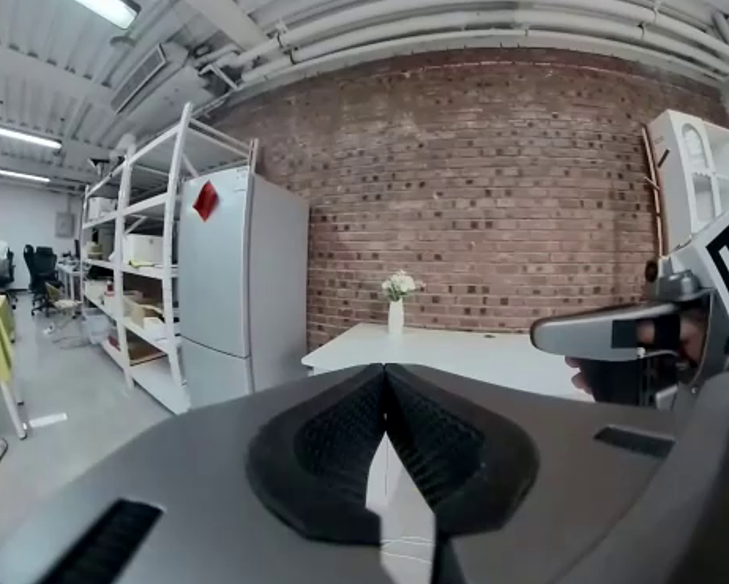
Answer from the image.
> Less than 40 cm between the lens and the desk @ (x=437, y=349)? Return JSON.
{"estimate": false}
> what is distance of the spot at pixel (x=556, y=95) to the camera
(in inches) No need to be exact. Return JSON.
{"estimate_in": 34}
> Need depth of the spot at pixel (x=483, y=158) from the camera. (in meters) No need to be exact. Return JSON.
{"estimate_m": 1.08}
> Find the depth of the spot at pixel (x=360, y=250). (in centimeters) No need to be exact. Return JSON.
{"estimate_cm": 140}
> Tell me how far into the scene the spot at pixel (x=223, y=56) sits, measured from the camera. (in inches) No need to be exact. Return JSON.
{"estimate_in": 44}
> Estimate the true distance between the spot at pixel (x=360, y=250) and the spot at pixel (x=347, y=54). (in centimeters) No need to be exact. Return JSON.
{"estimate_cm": 132}
